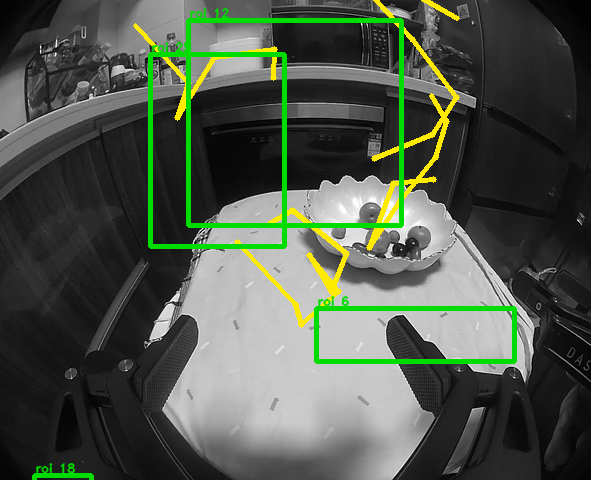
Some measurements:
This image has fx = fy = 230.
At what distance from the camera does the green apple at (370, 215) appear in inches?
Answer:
I'd estimate 16.6 inches.
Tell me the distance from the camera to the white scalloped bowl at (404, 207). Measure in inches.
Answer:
It's about 18.4 inches away.
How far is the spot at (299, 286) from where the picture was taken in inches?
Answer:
Around 13.3 inches.
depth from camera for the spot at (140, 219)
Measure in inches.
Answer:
The camera is 17.6 inches from the spot at (140, 219).
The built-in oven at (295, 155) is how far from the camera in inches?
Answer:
Looks like 28.1 inches.
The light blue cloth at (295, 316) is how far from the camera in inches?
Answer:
I'd estimate 11.6 inches.
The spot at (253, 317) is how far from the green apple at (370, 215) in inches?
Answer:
Looks like 11.1 inches.
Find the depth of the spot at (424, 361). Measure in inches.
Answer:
The camera is 2.7 inches from the spot at (424, 361).
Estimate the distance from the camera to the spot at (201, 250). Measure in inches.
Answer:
The spot at (201, 250) sits about 16.1 inches away.
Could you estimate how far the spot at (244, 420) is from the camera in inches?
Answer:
About 7.1 inches from the camera.
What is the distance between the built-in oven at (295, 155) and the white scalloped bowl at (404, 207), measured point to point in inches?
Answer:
Just about 15.7 inches.
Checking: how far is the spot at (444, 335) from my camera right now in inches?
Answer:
I'd say 9.7 inches.
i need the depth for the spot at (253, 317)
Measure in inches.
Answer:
Close to 11.5 inches.
